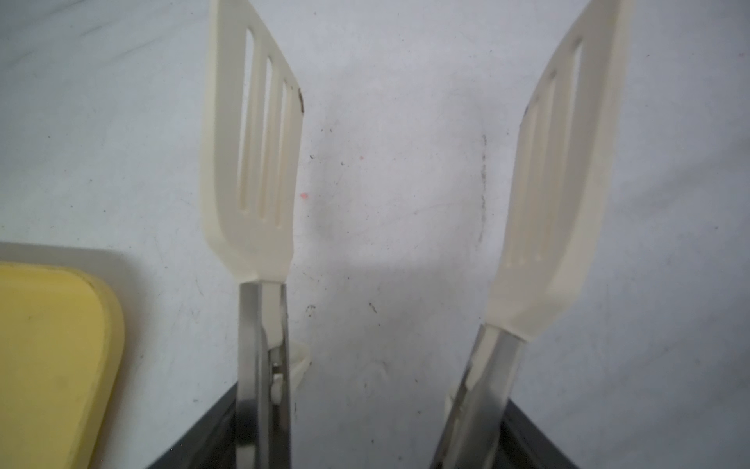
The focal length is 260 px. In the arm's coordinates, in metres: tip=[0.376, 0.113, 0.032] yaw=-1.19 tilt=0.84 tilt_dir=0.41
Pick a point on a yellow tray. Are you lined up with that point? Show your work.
Yellow tray: at (61, 313)
Going straight down, the gripper lands at: (367, 379)
Error right in the image ≈ -0.140 m
Error up in the image ≈ 0.024 m
Image right, in the arm's axes = (cos(yaw), sin(yaw)) = (cos(-1.19), sin(-1.19)) = (0.372, -0.928)
Image up, in the arm's axes = (-sin(yaw), cos(yaw)) = (0.928, 0.372)
Move = error right · image right + error up · image up = -0.140 · (0.372, -0.928) + 0.024 · (0.928, 0.372) = (-0.030, 0.139) m
Target = tip + move = (0.376, 0.113) + (-0.030, 0.139) = (0.346, 0.252) m
Length of the move = √((-0.030)² + 0.139²) = 0.142 m
Lined up (within 0.02 m)? 0.142 ≥ 0.02, so no
